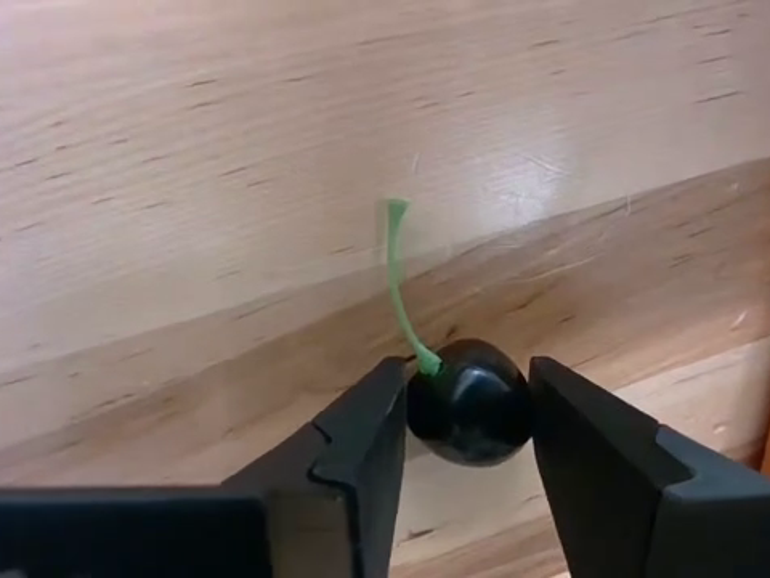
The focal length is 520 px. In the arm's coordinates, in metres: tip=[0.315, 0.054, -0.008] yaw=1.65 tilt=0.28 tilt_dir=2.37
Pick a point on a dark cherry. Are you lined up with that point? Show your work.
Dark cherry: pixel (467, 400)
Going straight down, the gripper lands at: (476, 384)
Gap right in the image ≈ -0.005 m
Gap up in the image ≈ 0.000 m
Image right, in the arm's axes = (cos(yaw), sin(yaw)) = (cos(1.65), sin(1.65)) = (-0.079, 0.997)
Image up, in the arm's axes = (-sin(yaw), cos(yaw)) = (-0.997, -0.079)
Move = gap right · image right + gap up · image up = -0.005 · (-0.079, 0.997) + 0.000 · (-0.997, -0.079) = (0.000, -0.005) m
Goal = tip + move = (0.315, 0.054) + (0.000, -0.005) = (0.315, 0.049) m
Distance to move = √(0.000² + (-0.005)²) = 0.005 m
Lined up (within 0.02 m)? 0.005 < 0.02, so yes
